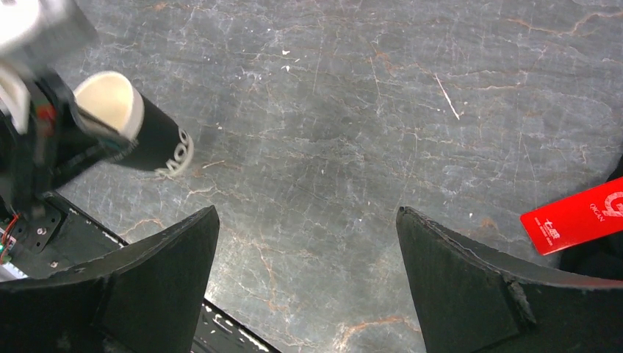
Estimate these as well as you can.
What depth does the camera see point (236,31) at?
Answer:
0.476 m
Is it point (405,273) or point (96,137) that's closer to the camera?
Answer:
Point (96,137)
Measure the straight-line distance from point (236,31) to point (96,137).
Answer:
0.308 m
Which object, point (483,167) or point (142,212), has more distance to the camera?
Answer:
Point (142,212)
